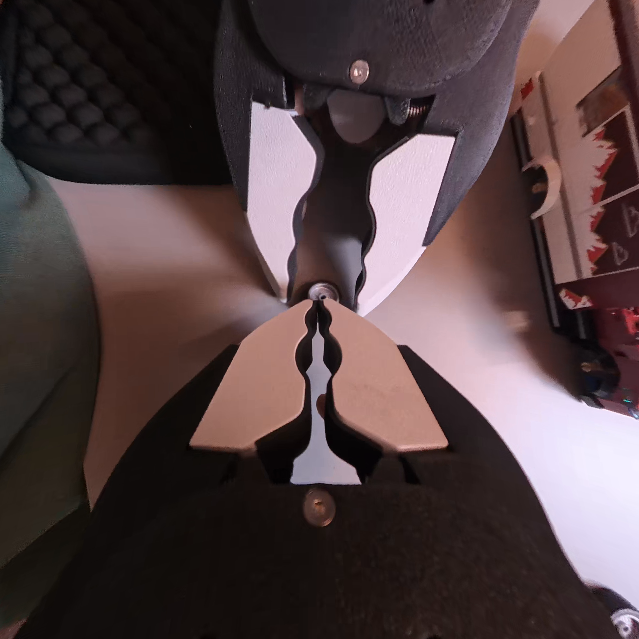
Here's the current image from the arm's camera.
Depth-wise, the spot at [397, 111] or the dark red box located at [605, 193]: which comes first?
the spot at [397, 111]
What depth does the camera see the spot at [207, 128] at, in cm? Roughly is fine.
15 centimetres
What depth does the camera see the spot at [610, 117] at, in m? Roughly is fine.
0.11 metres
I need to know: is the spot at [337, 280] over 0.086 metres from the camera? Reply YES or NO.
YES
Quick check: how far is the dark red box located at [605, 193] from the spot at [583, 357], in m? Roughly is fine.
0.09 metres
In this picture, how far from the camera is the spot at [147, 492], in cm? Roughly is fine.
6 centimetres
